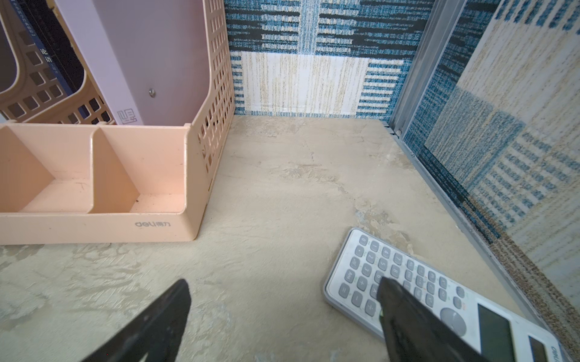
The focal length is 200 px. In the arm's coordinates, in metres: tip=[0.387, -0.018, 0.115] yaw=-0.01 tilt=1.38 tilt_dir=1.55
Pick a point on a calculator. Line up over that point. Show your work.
Calculator: at (404, 276)
Where the gripper would land: (279, 361)
Gap right in the image ≈ 0.115 m
Gap up in the image ≈ 0.055 m
Image right, in the arm's axes = (cos(yaw), sin(yaw)) = (cos(-0.01), sin(-0.01)) = (1.000, -0.010)
Image up, in the arm's axes = (-sin(yaw), cos(yaw)) = (0.010, 1.000)
Move = gap right × image right + gap up × image up = 0.115 × (1.000, -0.010) + 0.055 × (0.010, 1.000) = (0.116, 0.054) m
Target = tip + move = (0.387, -0.018) + (0.116, 0.054) = (0.503, 0.036) m
Distance to move = √(0.116² + 0.054²) = 0.128 m
Already lined up (within 0.02 m)? 0.128 ≥ 0.02, so no
